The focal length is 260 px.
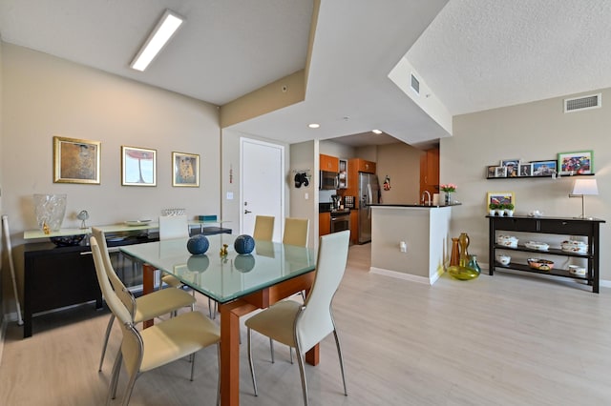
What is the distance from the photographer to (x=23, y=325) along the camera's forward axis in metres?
2.36

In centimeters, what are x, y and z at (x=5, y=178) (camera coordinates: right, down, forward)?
(-282, -23, 243)

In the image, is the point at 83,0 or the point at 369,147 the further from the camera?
the point at 369,147

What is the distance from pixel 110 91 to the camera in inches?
119

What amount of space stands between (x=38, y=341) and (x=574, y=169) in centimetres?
621

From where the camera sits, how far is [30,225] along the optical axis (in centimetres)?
256

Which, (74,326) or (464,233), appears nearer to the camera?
(74,326)

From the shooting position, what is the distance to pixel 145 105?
329 centimetres

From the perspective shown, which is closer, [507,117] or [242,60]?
[242,60]

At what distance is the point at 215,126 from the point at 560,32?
13.2ft

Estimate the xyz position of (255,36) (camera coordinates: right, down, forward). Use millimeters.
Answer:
(-447, -1484, 2301)

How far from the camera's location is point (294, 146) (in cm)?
523

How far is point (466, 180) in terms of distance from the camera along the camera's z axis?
4.31 metres

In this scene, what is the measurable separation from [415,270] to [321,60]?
9.50 ft

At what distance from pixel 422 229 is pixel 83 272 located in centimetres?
385

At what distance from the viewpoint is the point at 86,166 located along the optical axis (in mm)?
2869

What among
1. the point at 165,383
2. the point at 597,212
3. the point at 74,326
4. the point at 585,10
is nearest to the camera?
the point at 165,383

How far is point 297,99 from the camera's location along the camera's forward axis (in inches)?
116

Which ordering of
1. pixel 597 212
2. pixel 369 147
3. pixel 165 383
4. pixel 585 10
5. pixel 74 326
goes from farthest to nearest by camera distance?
pixel 369 147
pixel 597 212
pixel 74 326
pixel 585 10
pixel 165 383

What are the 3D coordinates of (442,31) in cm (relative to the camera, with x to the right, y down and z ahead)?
(116, -145, 219)

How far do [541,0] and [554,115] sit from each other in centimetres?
257

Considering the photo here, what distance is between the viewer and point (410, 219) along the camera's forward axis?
142 inches

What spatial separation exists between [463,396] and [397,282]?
6.57 feet
